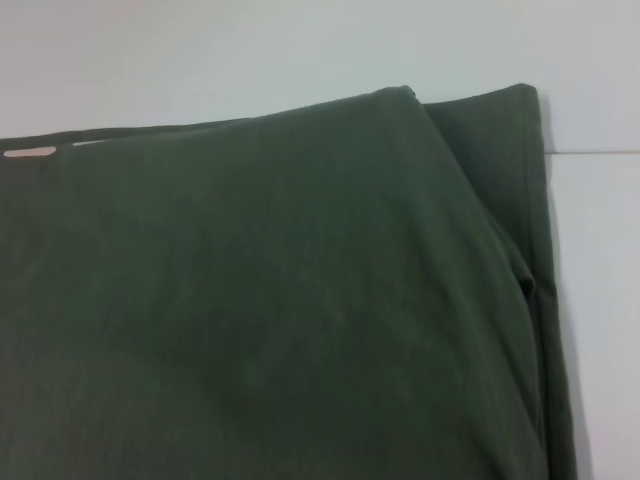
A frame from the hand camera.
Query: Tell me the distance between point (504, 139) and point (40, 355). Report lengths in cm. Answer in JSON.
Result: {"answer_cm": 24.7}
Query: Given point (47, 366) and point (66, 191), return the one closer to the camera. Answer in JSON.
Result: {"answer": "point (47, 366)"}
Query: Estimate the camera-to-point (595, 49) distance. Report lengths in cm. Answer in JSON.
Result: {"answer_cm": 34.0}
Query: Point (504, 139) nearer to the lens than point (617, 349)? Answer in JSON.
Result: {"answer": false}
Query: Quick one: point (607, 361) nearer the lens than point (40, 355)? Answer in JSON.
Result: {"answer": true}
